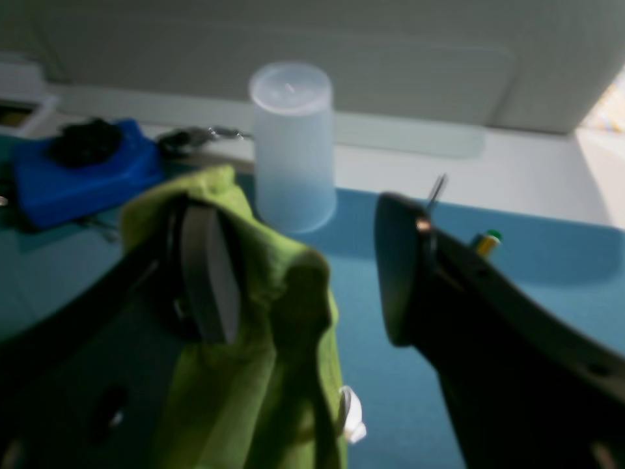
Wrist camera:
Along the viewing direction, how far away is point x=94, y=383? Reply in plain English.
Around 60 mm.

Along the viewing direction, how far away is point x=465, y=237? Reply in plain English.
Around 350 mm.

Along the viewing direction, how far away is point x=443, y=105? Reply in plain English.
Around 400 mm.

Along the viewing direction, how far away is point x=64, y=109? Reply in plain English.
Around 443 mm.

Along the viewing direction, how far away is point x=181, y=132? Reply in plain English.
Around 401 mm.

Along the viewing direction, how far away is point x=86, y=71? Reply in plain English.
Around 414 mm.

